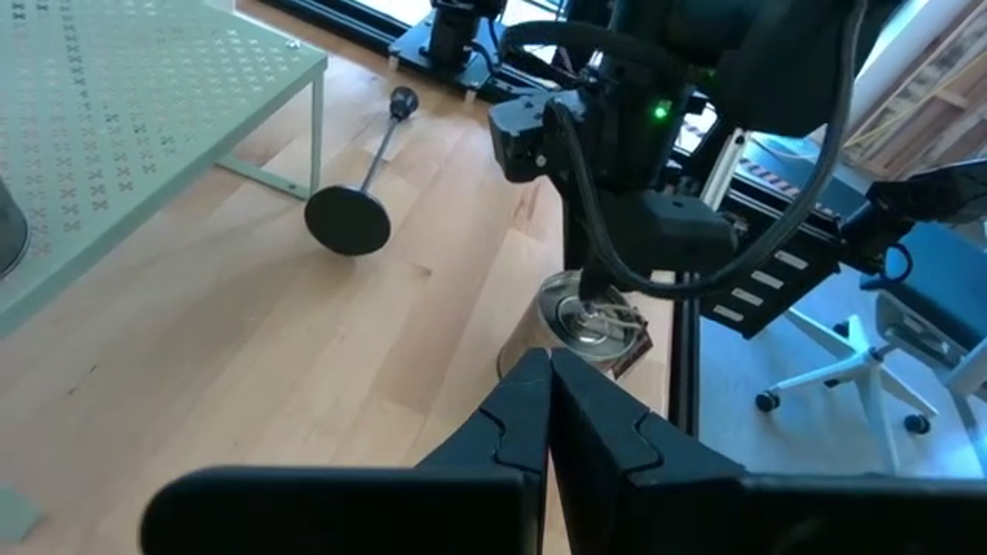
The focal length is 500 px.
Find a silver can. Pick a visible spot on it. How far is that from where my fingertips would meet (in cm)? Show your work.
Where the fingertips would meet: pixel (544, 369), depth ≈ 11.0 cm
Silver can: pixel (597, 330), depth ≈ 35.1 cm
Forward = object depth − fingertip depth = 35.1 − 11.0 = 24.1 cm
Right of the fingertips ≈ 6.0 cm
Down from the fingertips ≈ 1.5 cm
Straight-line distance = √(forward² + right² + down²) = √(24.1² + 6.0² + 1.5²) = 24.9 cm
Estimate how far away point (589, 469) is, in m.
0.07
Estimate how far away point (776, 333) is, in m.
1.85
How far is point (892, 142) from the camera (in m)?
2.98
